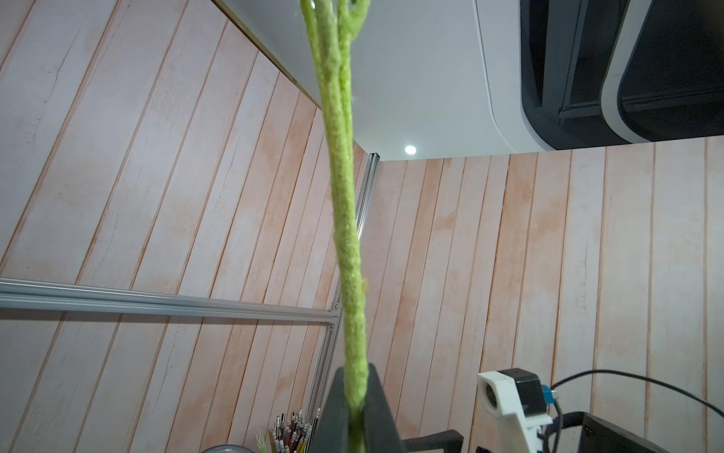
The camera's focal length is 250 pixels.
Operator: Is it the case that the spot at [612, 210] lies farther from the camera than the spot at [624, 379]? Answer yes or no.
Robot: yes
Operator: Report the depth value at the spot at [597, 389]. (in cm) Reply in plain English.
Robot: Its depth is about 51.4 centimetres.
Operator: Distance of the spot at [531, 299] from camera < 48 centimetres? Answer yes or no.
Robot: no
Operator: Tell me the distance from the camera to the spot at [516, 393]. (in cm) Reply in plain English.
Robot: About 22.5 centimetres.
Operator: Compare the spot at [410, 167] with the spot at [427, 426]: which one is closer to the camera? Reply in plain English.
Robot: The spot at [427, 426] is closest.
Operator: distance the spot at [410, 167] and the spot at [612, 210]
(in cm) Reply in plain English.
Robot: About 53.0 centimetres.
